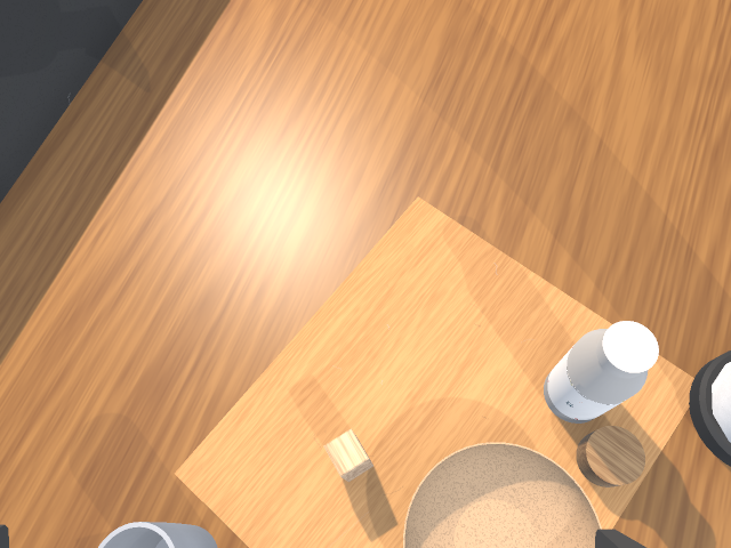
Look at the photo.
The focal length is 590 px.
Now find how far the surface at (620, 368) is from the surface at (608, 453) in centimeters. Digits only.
10.6
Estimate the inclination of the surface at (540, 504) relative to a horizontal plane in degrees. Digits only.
32
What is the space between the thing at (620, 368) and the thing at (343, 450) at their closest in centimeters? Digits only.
13.7
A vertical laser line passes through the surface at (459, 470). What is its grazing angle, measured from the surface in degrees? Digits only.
46
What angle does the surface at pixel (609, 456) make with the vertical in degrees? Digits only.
90
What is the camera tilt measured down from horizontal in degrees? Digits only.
67
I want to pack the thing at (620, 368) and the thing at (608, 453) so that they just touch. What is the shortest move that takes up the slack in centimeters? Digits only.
0.8
